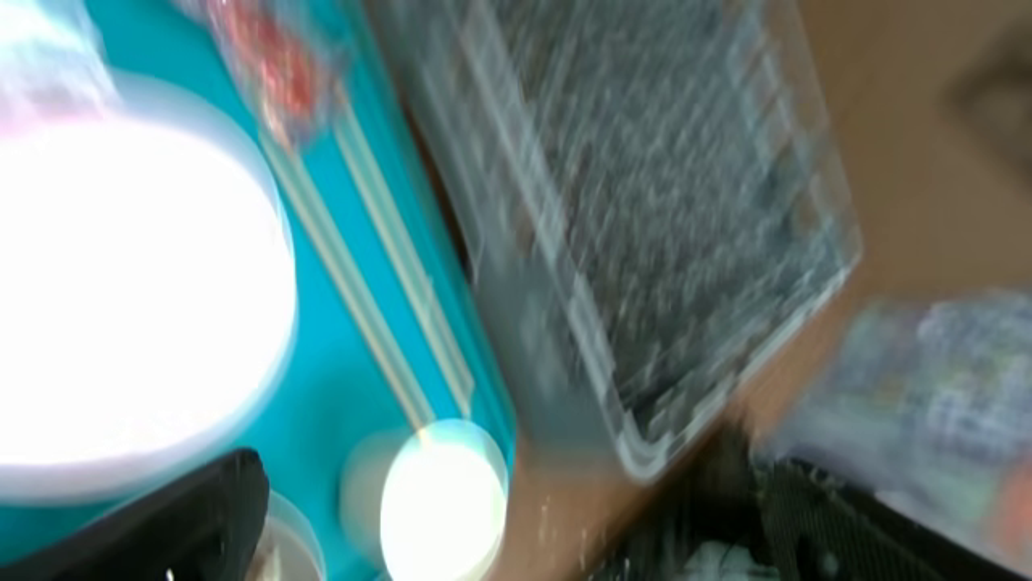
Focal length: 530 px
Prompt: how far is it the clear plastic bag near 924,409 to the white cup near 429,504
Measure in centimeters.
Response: 90.3

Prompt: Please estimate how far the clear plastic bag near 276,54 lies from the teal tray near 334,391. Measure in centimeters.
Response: 20.7

